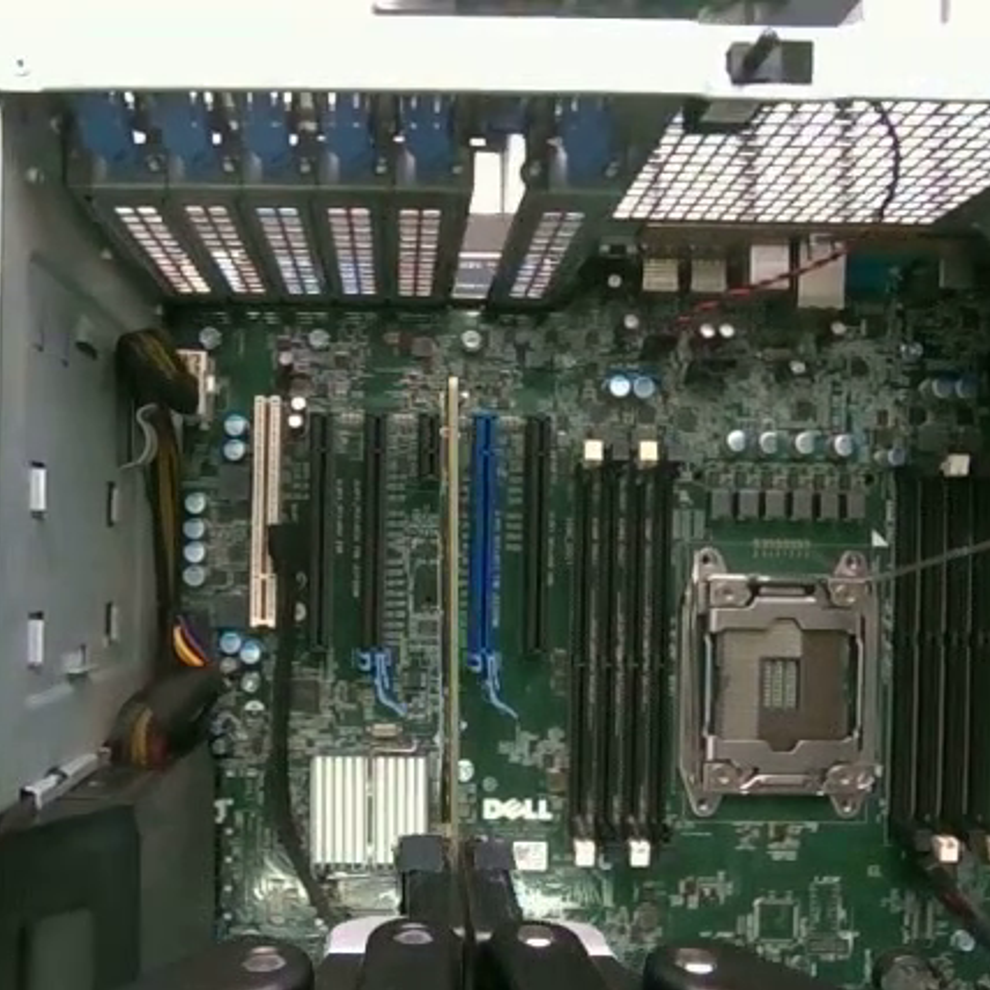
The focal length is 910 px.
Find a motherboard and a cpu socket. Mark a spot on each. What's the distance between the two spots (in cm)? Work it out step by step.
Motherboard: pixel (651, 618), depth ≈ 34.9 cm
Cpu socket: pixel (780, 653), depth ≈ 34.7 cm
Gap across the image ≈ 5.1 cm
Depth gap = 34.9 − 34.7 = 0.2 cm
Distance = √(gap across the image² + depth gap²) = √(5.1² + 0.2²) = 5.1 cm
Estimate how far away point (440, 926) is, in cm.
11.4
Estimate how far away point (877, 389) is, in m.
0.351
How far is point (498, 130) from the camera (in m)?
0.239
